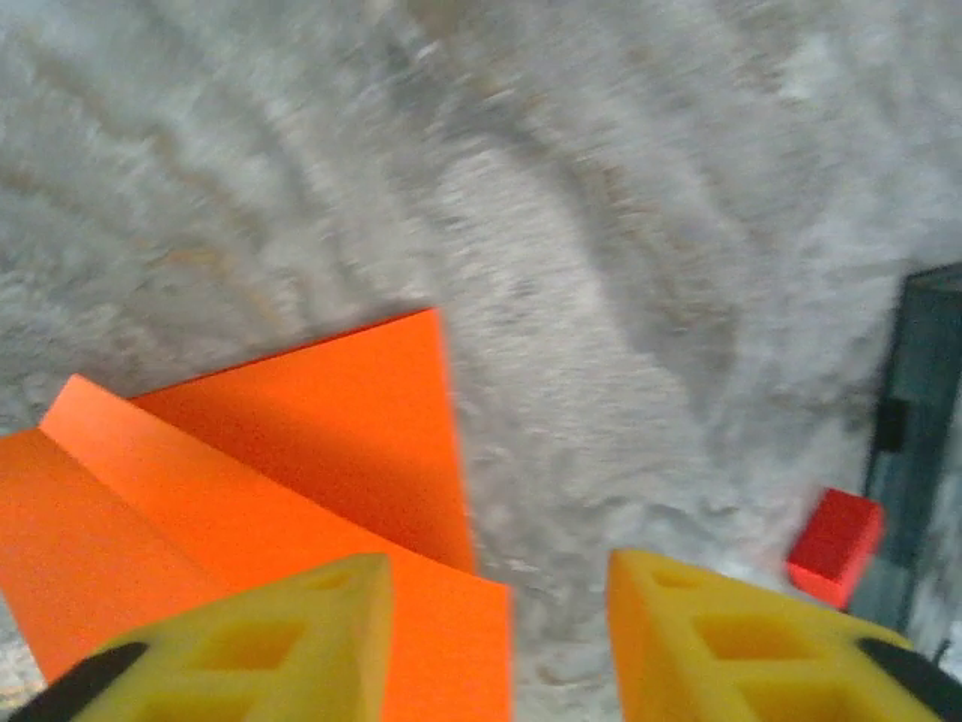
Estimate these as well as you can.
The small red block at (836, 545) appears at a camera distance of 33.9 cm.
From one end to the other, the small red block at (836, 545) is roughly 6.5 cm.
